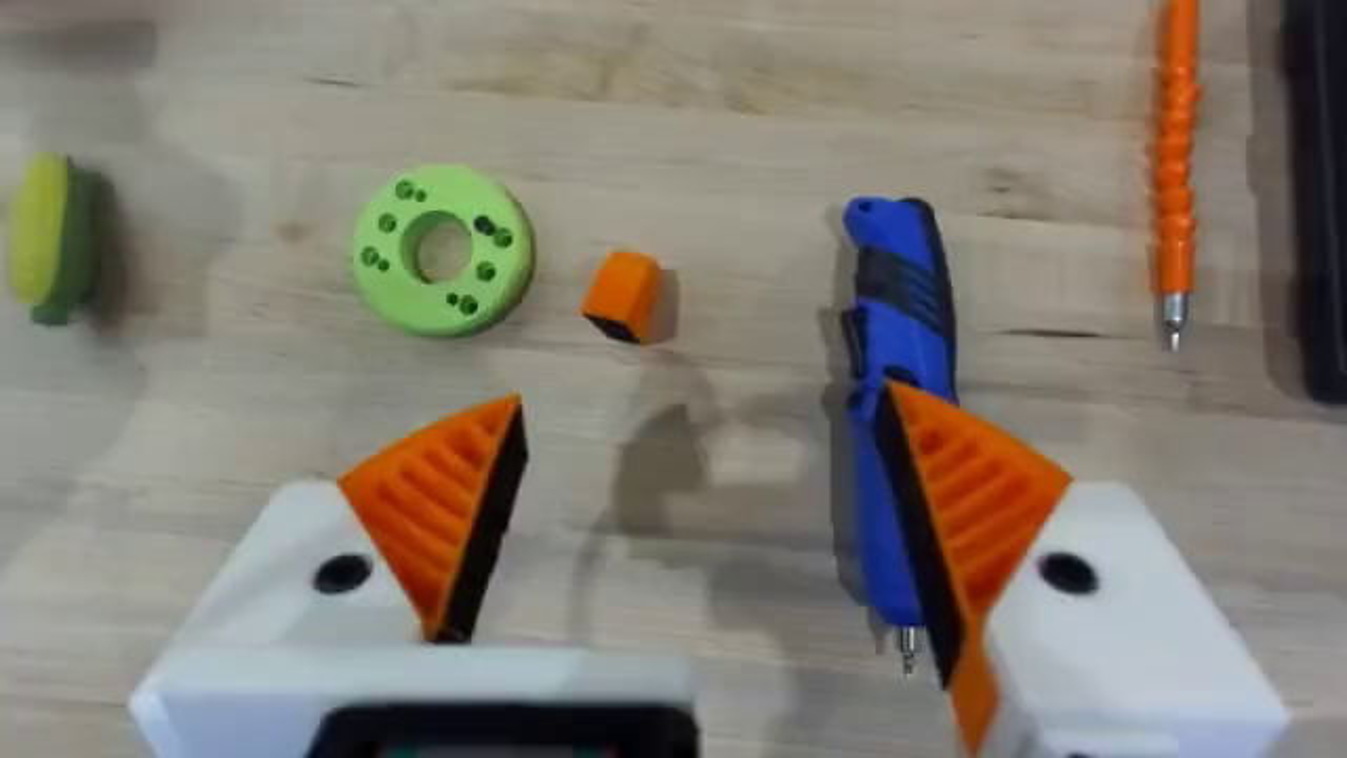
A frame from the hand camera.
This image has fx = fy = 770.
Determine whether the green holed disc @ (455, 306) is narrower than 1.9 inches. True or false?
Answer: False
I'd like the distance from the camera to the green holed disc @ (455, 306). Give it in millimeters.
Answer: 393 millimeters
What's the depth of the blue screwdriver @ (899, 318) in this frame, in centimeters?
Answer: 36.3 centimeters
